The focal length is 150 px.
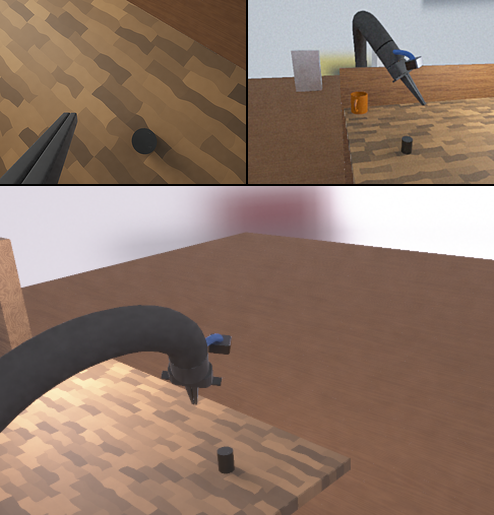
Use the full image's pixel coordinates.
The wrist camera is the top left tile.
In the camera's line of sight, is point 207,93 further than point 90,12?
No

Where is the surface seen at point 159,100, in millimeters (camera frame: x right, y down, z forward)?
(61, 14, 257)

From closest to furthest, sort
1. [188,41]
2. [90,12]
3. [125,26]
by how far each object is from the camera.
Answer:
[188,41], [125,26], [90,12]

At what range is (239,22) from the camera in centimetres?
94.7

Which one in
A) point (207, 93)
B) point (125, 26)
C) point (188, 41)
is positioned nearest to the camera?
point (207, 93)

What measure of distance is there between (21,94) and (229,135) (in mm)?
370

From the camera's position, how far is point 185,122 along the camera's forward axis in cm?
24.2

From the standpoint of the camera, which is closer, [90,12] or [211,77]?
[211,77]

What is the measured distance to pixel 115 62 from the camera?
0.943ft

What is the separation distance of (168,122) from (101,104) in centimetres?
11.7

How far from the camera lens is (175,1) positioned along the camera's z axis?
105.7 centimetres

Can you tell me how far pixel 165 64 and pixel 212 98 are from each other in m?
0.09

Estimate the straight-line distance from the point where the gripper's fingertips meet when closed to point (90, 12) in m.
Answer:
0.28

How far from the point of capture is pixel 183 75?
0.857 ft

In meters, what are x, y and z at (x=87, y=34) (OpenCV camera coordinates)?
(-0.072, -0.118, 0.314)

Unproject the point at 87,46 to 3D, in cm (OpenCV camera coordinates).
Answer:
(-7.2, -9.2, 30.7)

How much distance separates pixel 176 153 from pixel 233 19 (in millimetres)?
1093

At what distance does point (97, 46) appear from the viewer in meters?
0.30

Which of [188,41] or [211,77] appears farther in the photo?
[188,41]

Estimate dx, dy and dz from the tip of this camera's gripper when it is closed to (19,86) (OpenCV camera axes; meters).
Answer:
(-0.165, -0.031, 0.184)

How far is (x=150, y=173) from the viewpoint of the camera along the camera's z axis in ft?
0.76

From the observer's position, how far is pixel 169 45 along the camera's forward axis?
27.9 centimetres

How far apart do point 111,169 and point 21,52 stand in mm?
300

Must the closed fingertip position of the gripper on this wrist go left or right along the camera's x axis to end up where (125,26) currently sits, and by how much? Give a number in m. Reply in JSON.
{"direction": "right", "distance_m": 0.047}

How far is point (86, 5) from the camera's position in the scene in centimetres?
33.3

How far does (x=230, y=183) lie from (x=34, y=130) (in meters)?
0.32
